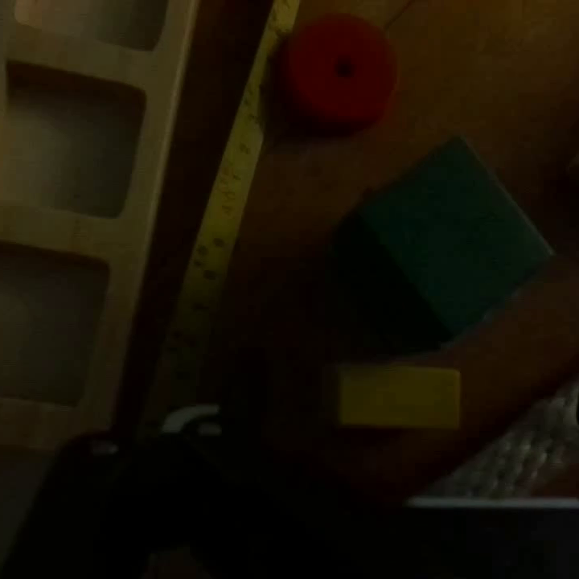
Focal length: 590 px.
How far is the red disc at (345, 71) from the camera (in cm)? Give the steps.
True size ~ 3.7 cm
Opposite edges: (279, 71), (396, 71)
Size in the image = 396 - 279 = 117 px
Distance = focal length * true size / size in the image = 590 * 3.7 / 117 = 18.7 cm
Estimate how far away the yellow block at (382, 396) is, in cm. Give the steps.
True size ~ 3.2 cm
Opposite edges: (338, 396), (459, 396)
Size in the image = 459 - 338 = 121 px
Distance = focal length * true size / size in the image = 590 * 3.2 / 121 = 15.6 cm
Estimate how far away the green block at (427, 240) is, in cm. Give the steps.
True size ~ 3.4 cm
Opposite edges: (387, 188), (486, 317)
Size in the image = sqrt((486 - 387)**2 + (317 - 188)**2) = 163 px
Distance = focal length * true size / size in the image = 590 * 3.4 / 163 = 12.3 cm
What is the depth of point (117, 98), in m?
0.173
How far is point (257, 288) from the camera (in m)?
0.178
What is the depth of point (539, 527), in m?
0.090
